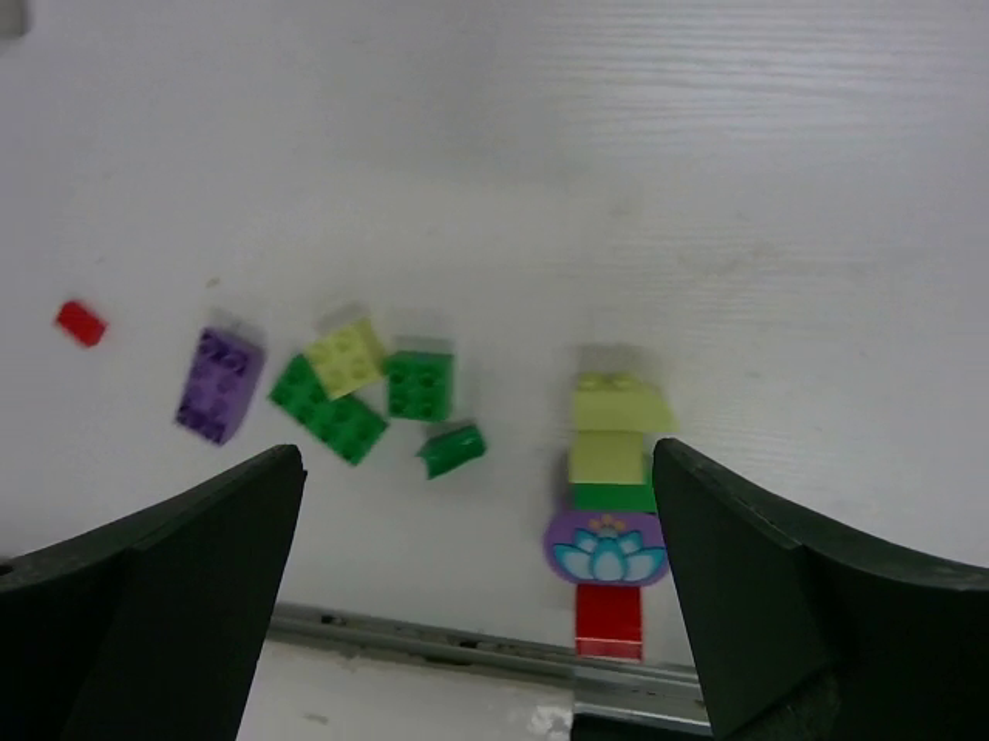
[request] Would the horizontal pixel coordinate of the centre be larger than that of the purple brick at (224, 371)?
A: no B: yes
[reply] B
[request] If the aim is to nudge the purple brick at (224, 371) so it ends up nearer the small green brick at (421, 377), should the gripper contact the purple brick at (224, 371) on its right or left side from the camera's perspective?
A: right B: left
[reply] B
[request] If the small green brick at (421, 377) were pulled directly toward the tiny red brick at (78, 320), would it move to the right or left in the image?
A: right B: left
[reply] B
